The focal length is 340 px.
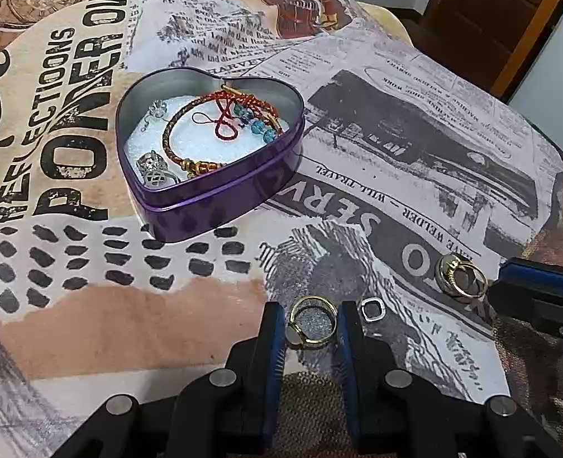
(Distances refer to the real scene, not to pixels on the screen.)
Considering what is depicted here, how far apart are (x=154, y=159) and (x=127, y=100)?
50 millimetres

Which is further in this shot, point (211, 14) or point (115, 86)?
point (211, 14)

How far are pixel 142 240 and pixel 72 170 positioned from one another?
2.58 inches

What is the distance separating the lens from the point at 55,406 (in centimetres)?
7.8

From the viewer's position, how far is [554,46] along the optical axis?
0.729 metres

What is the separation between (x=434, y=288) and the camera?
14.6 centimetres

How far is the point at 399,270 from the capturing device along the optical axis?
14.9cm

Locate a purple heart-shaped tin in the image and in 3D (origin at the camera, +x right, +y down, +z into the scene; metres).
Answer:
(222, 207), at (-0.027, -0.009, 0.153)

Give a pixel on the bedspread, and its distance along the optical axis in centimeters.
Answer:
(424, 118), 22.1 centimeters

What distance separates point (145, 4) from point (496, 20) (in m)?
1.854

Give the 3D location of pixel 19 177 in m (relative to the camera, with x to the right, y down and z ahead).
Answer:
(-0.144, -0.027, 0.145)

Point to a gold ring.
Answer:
[311,320]

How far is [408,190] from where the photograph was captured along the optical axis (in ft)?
0.575

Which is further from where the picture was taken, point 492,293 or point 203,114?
point 203,114

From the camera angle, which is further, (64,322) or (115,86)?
(115,86)

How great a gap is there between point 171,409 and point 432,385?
6.3 cm

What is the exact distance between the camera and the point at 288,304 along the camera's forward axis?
0.139 metres

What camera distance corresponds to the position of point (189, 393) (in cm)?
7.2

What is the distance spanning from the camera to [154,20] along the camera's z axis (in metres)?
0.240

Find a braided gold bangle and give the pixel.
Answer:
[177,145]

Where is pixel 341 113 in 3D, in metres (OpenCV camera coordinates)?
(0.039, -0.077, 0.218)

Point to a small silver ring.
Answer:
(372, 310)
